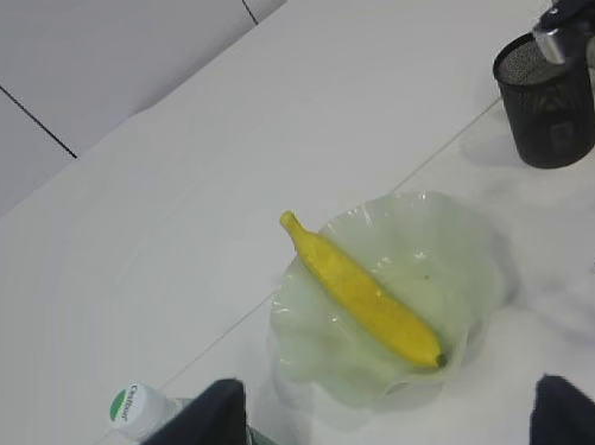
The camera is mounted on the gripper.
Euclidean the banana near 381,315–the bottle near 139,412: 22.1 cm.
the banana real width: 3.9 cm.
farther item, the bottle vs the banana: The banana.
